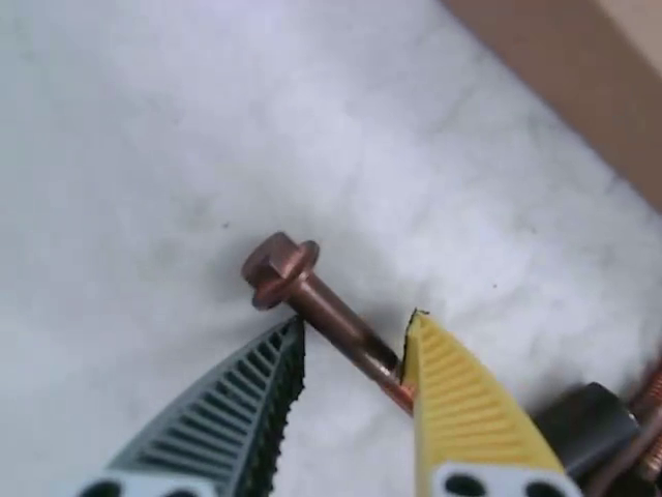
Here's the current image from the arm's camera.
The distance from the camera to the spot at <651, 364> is 15.6cm.
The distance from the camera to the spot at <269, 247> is 11.1cm.
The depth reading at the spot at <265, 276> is 11.0cm.
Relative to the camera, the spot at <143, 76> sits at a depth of 11.4cm.
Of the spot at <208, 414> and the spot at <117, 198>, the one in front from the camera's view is the spot at <208, 414>.
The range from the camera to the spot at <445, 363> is 10.6cm.
